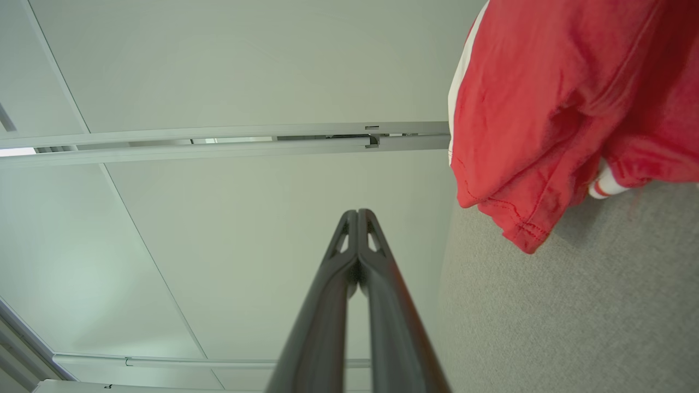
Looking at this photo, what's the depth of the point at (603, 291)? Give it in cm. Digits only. 13.2
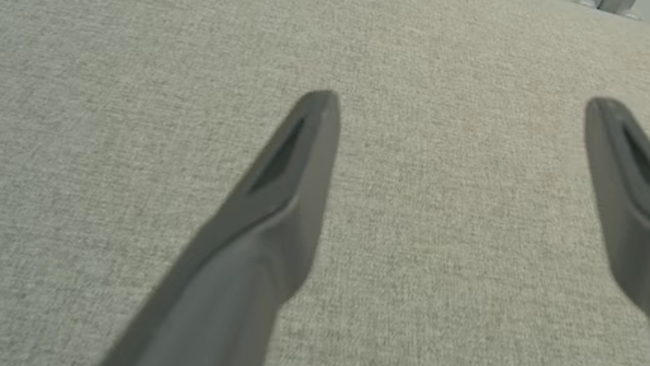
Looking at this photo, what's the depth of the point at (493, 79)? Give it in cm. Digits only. 29.4
